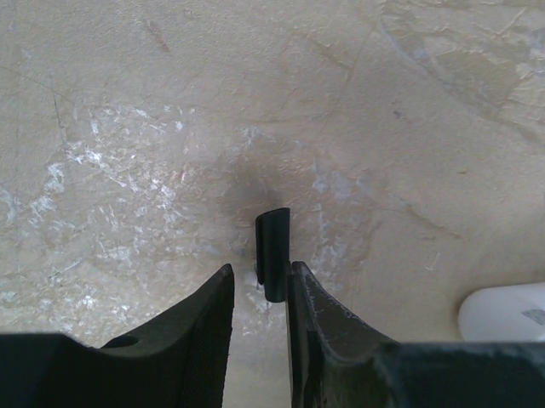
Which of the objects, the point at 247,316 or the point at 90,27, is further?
the point at 247,316

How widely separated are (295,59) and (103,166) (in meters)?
0.09

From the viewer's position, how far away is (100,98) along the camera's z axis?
0.482 ft

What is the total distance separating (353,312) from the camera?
17.6 centimetres

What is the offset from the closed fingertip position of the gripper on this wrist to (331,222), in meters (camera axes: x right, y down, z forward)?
(0.030, -0.017, 0.018)

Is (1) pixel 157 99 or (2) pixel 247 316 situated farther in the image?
(2) pixel 247 316

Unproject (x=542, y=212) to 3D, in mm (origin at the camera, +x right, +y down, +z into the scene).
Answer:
(135, 4, 177)

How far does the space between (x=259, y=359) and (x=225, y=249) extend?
5.8cm

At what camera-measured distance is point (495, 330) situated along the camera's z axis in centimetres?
14.8

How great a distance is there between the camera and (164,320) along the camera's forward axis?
85mm

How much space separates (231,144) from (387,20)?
0.08 m

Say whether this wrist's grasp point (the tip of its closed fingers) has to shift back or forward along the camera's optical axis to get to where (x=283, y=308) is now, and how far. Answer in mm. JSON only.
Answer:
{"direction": "forward", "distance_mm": 23}

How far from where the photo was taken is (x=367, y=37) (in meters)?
0.15

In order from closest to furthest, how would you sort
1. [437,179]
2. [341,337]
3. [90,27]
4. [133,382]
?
[133,382], [341,337], [90,27], [437,179]

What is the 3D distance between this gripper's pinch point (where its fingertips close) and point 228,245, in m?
0.02

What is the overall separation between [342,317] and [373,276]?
0.302 feet

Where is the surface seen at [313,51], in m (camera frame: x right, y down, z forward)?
(0.017, -0.064, 0.152)

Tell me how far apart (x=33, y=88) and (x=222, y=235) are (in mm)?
94

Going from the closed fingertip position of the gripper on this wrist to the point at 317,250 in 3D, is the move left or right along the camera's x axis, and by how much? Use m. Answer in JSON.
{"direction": "right", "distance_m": 0.023}

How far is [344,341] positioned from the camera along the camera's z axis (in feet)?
0.23

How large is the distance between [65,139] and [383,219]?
140 millimetres

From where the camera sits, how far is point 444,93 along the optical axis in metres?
0.16

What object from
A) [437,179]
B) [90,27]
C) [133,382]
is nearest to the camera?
[133,382]

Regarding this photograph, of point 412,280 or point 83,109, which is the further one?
point 412,280

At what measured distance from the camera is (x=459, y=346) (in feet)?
0.11

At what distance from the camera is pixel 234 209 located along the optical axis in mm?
161

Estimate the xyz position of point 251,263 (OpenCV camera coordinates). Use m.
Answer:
(-0.009, 0.027, 0.166)
